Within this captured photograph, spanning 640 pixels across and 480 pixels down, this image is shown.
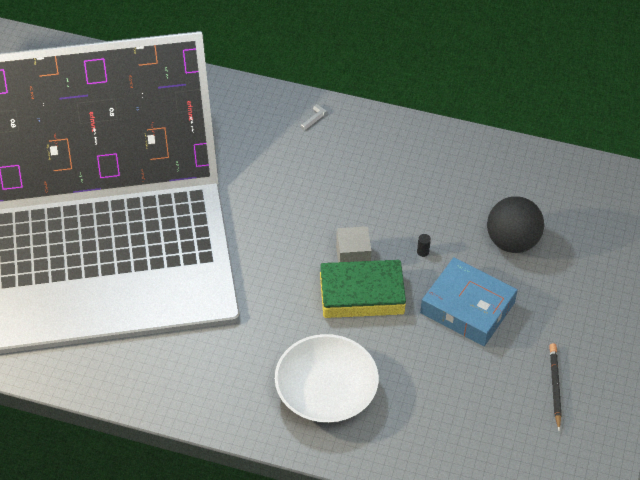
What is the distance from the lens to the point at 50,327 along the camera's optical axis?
1.58 meters

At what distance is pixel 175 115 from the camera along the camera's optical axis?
168.0cm

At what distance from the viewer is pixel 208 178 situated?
5.617 feet

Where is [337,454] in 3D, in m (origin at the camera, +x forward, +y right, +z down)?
(1.500, 0.019, 0.228)

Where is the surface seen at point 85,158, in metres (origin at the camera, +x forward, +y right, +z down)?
(1.681, -0.280, -0.097)

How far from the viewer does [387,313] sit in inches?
63.31

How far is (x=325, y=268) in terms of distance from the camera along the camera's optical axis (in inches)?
63.76

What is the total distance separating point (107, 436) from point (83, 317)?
73.0 cm

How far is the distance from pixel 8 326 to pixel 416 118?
0.58 meters

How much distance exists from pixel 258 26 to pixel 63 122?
4.133ft

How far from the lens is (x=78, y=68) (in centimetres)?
164.4

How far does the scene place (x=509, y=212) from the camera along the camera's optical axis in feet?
5.34

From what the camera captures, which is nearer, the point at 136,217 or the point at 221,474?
the point at 136,217

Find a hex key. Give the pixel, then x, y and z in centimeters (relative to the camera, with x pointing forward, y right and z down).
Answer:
(315, 117), at (179.1, -0.6, -15.6)

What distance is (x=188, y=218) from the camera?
1680mm

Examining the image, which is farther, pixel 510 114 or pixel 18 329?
pixel 510 114

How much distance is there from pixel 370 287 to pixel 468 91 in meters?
1.24

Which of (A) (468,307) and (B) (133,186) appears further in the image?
(B) (133,186)

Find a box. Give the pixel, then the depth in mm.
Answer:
(468,301), 1592 mm
